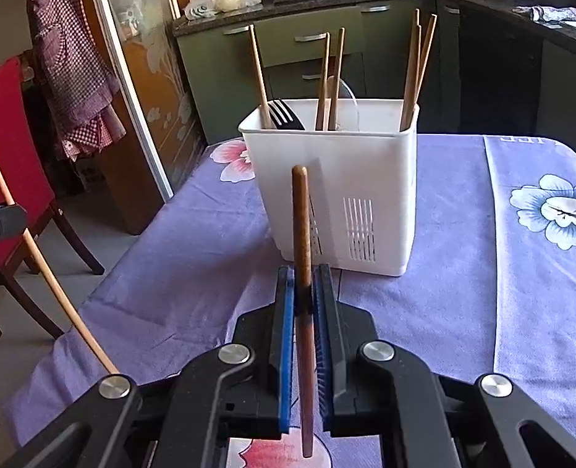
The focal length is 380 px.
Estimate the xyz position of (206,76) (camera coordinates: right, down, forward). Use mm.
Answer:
(-412, -770, 1743)

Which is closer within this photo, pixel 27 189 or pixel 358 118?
pixel 358 118

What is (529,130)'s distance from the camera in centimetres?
100.3

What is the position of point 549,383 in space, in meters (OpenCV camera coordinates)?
(0.205, 0.127, 0.235)

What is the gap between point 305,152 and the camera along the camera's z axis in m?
0.294

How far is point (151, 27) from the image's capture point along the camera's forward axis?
1.413m

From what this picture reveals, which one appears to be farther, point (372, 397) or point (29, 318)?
point (29, 318)

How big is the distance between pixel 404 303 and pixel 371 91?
1684 mm

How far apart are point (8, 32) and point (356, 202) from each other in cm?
306.6

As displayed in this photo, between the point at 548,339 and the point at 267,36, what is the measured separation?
1608 millimetres

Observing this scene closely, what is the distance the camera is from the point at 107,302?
15.94 inches

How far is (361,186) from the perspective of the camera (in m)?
0.297

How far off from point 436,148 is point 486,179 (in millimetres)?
102

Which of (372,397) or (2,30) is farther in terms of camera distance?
(2,30)

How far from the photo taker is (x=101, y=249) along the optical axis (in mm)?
1700

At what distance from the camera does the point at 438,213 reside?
1.358ft

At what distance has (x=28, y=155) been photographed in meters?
1.131

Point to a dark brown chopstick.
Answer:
[302, 250]
